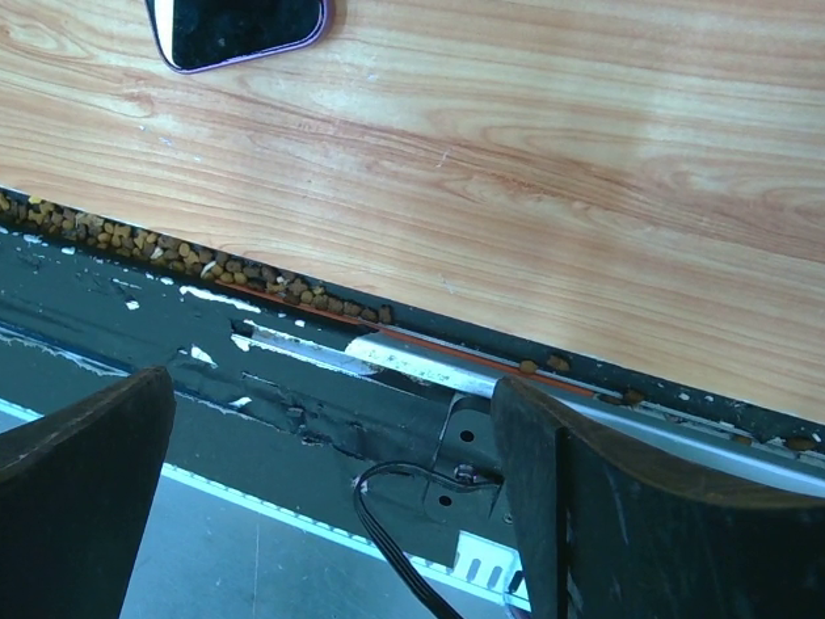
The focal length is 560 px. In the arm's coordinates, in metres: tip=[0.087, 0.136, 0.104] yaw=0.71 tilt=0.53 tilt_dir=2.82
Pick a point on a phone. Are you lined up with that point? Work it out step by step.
Phone: pixel (213, 33)
Spot straight below the gripper: (407, 264)
Gap right in the image ≈ -0.072 m
Gap up in the image ≈ 0.087 m
Image right, in the arm's axes = (cos(yaw), sin(yaw)) = (cos(0.71), sin(0.71)) = (0.758, 0.652)
Image up, in the arm's axes = (-sin(yaw), cos(yaw)) = (-0.652, 0.758)
Move = gap right × image right + gap up × image up = -0.072 × (0.758, 0.652) + 0.087 × (-0.652, 0.758) = (-0.111, 0.019) m
Target = tip + move = (0.087, 0.136) + (-0.111, 0.019) = (-0.024, 0.155) m
Distance to move = √((-0.111)² + 0.019²) = 0.113 m
Lined up (within 0.02 m)? 0.113 ≥ 0.02, so no
